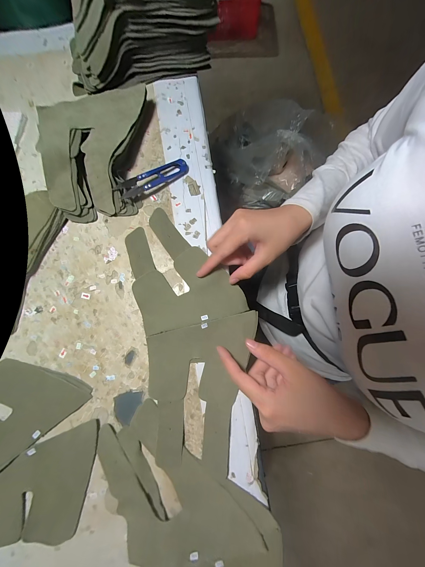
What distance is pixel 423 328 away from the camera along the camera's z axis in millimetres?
147

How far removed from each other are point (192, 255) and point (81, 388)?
0.210 m

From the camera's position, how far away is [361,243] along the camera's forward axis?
0.583 ft

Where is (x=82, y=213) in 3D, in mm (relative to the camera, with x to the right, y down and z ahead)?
(-175, -94, 289)

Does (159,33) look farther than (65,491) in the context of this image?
Yes

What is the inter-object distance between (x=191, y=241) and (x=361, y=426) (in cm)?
26.7

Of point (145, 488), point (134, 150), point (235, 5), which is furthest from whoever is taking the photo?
point (235, 5)

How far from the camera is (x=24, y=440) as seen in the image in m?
0.243

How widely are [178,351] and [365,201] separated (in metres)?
0.238

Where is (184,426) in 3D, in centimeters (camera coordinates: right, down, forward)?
(-3.3, 16.7, 25.1)

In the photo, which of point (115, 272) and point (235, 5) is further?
point (235, 5)

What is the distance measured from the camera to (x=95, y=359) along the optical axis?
0.869ft

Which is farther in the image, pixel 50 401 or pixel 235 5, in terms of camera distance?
pixel 235 5

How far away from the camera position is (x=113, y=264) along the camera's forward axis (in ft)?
0.939

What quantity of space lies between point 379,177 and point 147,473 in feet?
1.201

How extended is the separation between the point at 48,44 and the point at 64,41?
0.090 feet

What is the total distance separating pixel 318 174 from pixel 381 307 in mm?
202

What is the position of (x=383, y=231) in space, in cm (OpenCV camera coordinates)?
(13.0, -3.9, 16.4)

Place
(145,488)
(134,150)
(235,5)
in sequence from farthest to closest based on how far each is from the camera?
(235,5), (134,150), (145,488)

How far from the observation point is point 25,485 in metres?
0.233

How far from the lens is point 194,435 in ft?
0.819

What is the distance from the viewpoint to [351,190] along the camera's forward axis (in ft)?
0.618

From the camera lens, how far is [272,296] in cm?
37.4
